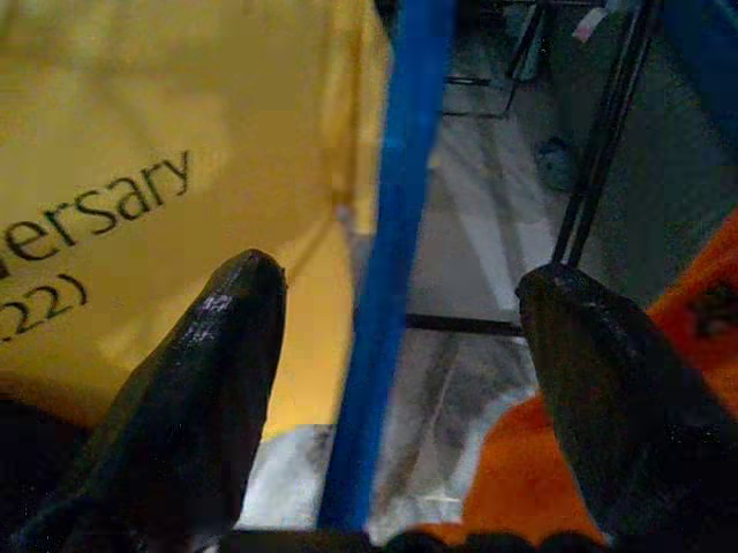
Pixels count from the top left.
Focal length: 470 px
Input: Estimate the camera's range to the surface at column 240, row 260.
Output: Around 0.094 meters.
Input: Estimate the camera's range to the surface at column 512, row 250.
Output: Around 0.932 meters.
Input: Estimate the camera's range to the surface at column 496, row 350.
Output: Around 0.858 meters.
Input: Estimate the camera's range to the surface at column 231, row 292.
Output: Around 0.080 meters.
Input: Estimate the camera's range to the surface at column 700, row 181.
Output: Around 0.523 meters.
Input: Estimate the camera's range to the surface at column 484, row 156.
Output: Around 1.068 meters.
